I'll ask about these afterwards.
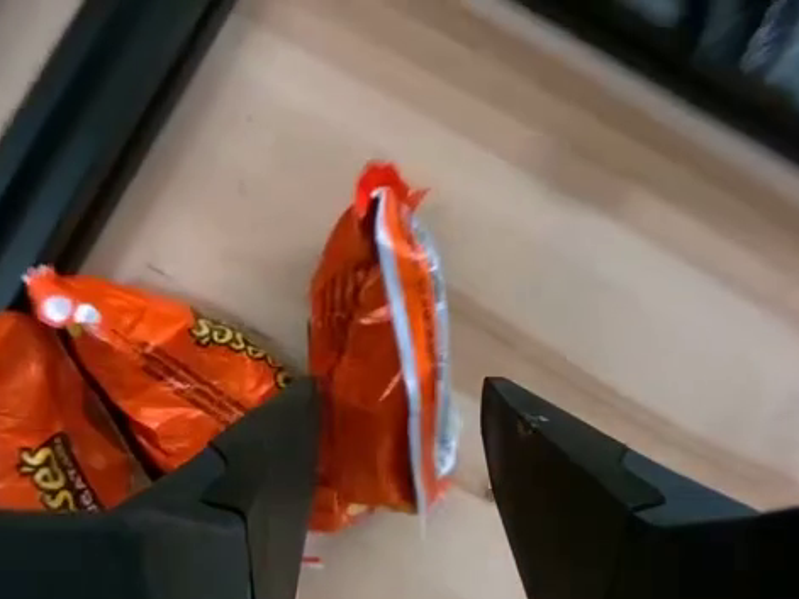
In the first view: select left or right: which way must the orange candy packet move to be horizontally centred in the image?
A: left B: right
B: right

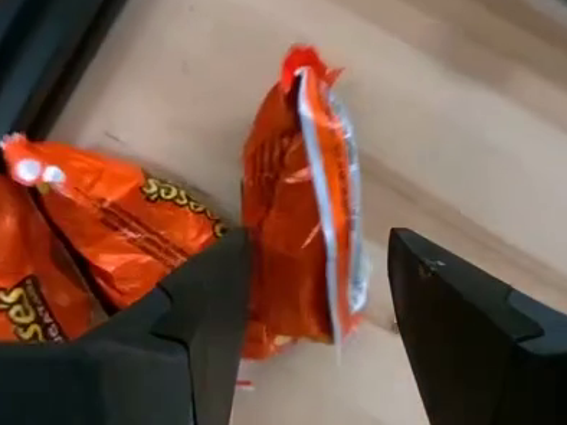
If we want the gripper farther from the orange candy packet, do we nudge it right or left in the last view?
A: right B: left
A: right

